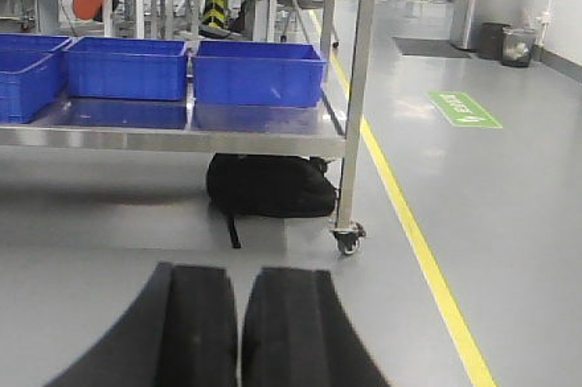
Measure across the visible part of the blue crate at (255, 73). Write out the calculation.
Physical size ≈ 44.7 cm
Edges: (193, 71), (322, 76)
Size in pixels = √((322 − 193)² + (76 − 71)²) = 129 px
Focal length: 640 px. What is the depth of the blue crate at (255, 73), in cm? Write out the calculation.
Distance = focal length × physical size ÷ size in pixels = 640 × 44.7 ÷ 129 = 221.8 cm
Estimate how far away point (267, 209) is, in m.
2.276
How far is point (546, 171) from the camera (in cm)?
282.3
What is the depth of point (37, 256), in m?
1.962
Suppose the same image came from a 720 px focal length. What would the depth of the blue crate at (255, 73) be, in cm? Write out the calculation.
Distance = focal length × physical size ÷ size in pixels = 720 × 44.7 ÷ 129 = 249.5 cm
